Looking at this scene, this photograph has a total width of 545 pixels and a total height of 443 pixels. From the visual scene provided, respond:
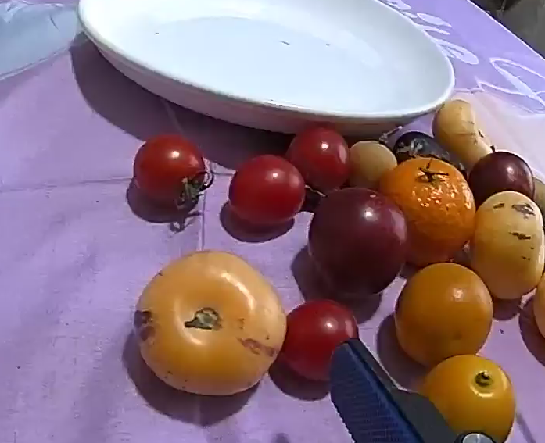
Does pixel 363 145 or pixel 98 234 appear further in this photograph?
pixel 363 145

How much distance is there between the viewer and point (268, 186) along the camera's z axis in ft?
0.63

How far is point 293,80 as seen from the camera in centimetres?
29.7

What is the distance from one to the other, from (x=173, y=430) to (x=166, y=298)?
0.04 meters

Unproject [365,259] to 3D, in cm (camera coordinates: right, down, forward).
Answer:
(3.3, 1.3, 16.9)

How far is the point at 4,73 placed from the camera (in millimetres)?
261

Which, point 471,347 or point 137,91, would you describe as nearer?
point 471,347

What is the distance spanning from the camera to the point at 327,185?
0.21 metres

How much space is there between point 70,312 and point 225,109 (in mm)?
120

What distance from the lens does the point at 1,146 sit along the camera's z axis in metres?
0.21

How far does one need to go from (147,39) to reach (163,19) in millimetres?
40

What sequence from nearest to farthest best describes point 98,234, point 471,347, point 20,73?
point 471,347 → point 98,234 → point 20,73

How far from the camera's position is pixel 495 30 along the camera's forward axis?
566 mm

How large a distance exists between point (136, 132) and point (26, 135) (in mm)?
58

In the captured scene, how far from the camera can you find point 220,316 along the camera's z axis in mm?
134

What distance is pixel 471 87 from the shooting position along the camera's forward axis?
15.14 inches

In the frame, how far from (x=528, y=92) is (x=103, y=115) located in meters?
0.40

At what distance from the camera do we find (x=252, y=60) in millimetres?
308

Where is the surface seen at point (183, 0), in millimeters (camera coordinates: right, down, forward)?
(-65, -180, 357)

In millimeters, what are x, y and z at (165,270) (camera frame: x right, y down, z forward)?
(-32, 15, 140)

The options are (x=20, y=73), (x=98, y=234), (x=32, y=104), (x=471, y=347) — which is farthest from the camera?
(x=20, y=73)

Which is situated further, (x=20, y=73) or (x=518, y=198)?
(x=20, y=73)

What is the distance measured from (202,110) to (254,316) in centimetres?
12.9
